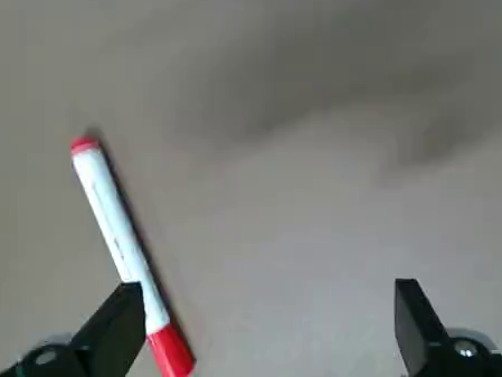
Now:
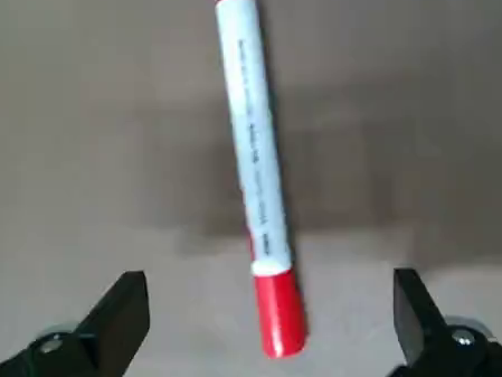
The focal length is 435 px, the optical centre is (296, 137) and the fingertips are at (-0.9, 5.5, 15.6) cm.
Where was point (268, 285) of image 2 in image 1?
[156, 337]
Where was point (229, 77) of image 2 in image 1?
[93, 208]
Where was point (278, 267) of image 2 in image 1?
[160, 323]
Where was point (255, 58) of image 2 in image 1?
[108, 190]
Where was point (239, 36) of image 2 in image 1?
[92, 179]
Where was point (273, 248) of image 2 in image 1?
[150, 309]
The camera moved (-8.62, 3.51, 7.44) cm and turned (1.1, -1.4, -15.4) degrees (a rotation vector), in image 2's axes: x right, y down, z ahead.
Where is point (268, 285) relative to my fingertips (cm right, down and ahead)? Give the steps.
Match in image 1: (156, 337)
Lens distortion: small
With the camera's turn undone = (156, 337) rotated by (-1.1, 1.4, 15.4) degrees = (117, 302)
Disparity in x = 117 − 268 = -151 px
Pixels from centre = 117 − 296 = -179 px
Depth = (focal length × move right − pixels from centre × move ahead) ÷ disparity = (435 × (-8.62) − (-179) × 7.44) ÷ (-151) = (-3749.7 − (-1331.76)) ÷ (-151) = -2417.94 ÷ (-151) = 16.0 cm
Right of the camera = (x − centre x) × depth ÷ focal length = (268 − 296) × 16.0 ÷ 435 = -1.0 cm
Down from the camera = (y − centre y) × depth ÷ focal length = (285 − 137) × 16.0 ÷ 435 = 5.4 cm
Offset = (right, down, depth) − fingertips = (-1.0, 5.4, 16.0) − (-0.9, 5.5, 15.6) = (-0.1, -0.1, 0.4) cm
If I closed now, would that point be between the fingertips? yes
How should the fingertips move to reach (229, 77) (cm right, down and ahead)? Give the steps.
Match in image 1: (93, 208)
Lens distortion: small
With the camera's turn undone = (93, 208) rotated by (-1.1, 1.4, 15.4) degrees = (93, 161)
Disparity in x = 93 − 229 = -136 px
Pixels from centre = 93 − 296 = -203 px
Depth = (focal length × move right − pixels from centre × move ahead) ÷ disparity = (435 × (-8.62) − (-203) × 7.44) ÷ (-136) = (-3749.7 − (-1510.32)) ÷ (-136) = -2239.38 ÷ (-136) = 16.5 cm
Right of the camera = (x − centre x) × depth ÷ focal length = (229 − 296) × 16.5 ÷ 435 = -2.5 cm
Down from the camera = (y − centre y) × depth ÷ focal length = (77 − 137) × 16.5 ÷ 435 = -2.3 cm
Offset = (right, down, depth) − fingertips = (-2.5, -2.3, 16.5) − (-0.9, 5.5, 15.6) = (-1.6, -7.8, 0.9) cm
If I closed now, would that point be between the fingertips? no
